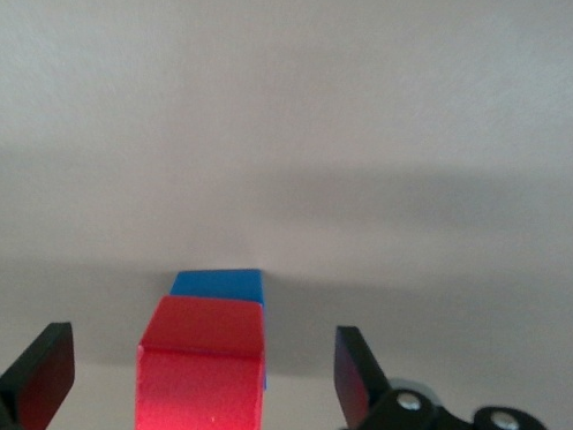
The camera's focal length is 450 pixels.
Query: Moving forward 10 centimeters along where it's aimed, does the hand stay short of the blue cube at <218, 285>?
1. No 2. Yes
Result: 1
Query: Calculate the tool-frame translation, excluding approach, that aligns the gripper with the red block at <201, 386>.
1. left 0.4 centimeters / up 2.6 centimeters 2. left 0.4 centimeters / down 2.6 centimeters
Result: 2
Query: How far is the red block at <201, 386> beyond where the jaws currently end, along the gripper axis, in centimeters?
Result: 1.1 centimeters
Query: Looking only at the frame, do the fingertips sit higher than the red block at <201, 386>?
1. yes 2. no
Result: 1
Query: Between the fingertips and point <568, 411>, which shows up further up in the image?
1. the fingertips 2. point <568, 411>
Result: 1
